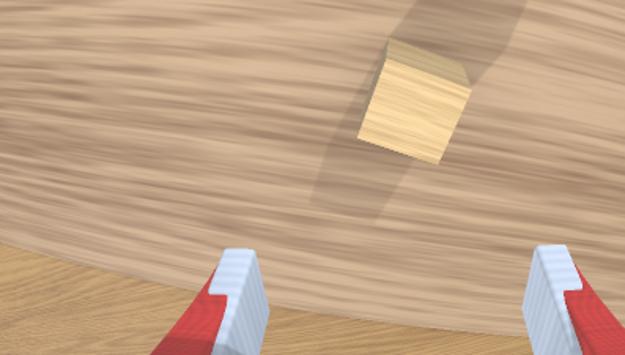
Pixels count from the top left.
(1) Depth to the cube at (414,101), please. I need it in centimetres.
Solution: That's 14 centimetres.
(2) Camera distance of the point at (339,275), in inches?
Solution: I'd say 8 inches.
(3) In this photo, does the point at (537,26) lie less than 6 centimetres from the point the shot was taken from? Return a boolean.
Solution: false
